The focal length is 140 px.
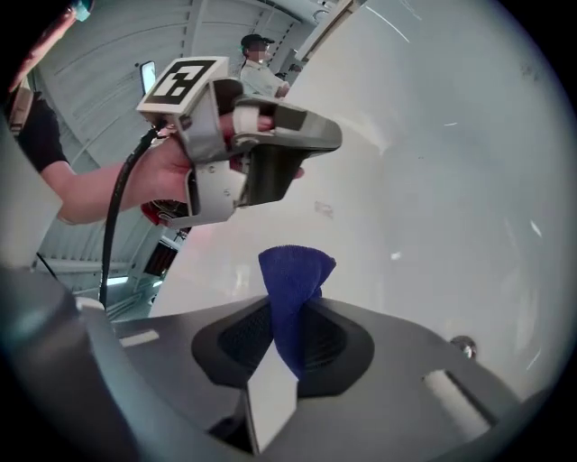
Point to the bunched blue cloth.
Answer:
(296, 275)

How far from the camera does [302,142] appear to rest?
108mm

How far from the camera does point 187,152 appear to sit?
79 millimetres

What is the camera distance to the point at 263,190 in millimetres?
147

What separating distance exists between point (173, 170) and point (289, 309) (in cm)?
15.3

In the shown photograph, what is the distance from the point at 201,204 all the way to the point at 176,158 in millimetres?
48

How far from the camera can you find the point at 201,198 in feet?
0.325

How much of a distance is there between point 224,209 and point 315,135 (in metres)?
0.102

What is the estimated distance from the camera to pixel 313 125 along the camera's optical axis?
10.2 centimetres

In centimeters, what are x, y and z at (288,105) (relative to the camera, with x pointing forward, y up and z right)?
(9.0, 10.4, -0.1)

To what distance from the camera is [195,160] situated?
8.4 centimetres

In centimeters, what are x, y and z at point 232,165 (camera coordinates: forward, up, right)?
(12.2, 6.4, -5.6)

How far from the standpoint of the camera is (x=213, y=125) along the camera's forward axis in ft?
0.249

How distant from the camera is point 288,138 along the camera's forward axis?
4.02 inches

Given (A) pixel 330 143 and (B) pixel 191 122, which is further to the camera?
(A) pixel 330 143

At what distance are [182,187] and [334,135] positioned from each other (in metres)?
0.152

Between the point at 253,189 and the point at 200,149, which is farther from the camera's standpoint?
the point at 253,189

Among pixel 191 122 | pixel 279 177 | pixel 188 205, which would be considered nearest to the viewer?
pixel 191 122
